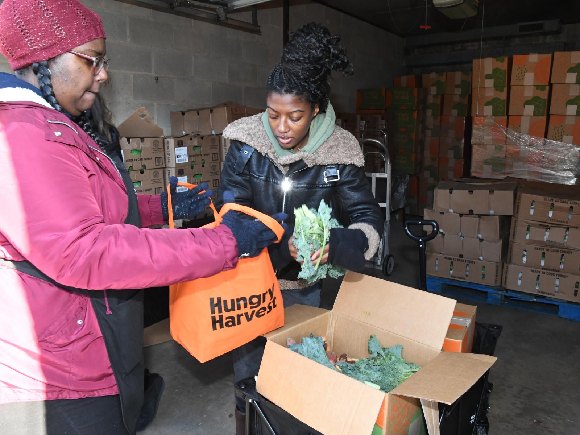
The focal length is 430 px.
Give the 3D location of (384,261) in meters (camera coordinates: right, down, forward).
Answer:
(0.90, 0.42, 4.13)

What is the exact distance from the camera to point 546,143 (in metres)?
4.47

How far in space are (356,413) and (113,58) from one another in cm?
371

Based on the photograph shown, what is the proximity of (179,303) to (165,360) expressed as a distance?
1.72 m

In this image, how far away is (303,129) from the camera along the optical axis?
1571mm

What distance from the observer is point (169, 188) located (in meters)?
1.35

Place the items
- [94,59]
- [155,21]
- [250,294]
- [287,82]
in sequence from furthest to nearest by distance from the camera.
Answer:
[155,21] > [287,82] > [250,294] > [94,59]

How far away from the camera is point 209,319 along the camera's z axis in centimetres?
121

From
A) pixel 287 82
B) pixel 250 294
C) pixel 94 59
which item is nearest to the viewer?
pixel 94 59

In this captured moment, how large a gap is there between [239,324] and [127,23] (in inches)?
139

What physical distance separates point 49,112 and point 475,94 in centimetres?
508

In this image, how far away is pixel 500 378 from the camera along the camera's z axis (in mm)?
2557

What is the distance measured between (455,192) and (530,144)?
162 cm

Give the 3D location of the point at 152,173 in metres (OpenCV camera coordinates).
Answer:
(-1.19, -0.38, 3.72)

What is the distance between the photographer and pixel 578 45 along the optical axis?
6.63m

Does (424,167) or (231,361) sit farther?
(424,167)

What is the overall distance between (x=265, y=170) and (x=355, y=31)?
19.4 ft

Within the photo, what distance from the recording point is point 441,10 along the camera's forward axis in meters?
4.47

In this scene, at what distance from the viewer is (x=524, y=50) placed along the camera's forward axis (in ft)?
22.8

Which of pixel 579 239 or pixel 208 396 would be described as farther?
pixel 579 239

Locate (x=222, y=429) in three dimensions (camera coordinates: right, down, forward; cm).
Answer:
(-34, 106, 215)

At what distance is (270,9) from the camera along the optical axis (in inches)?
207
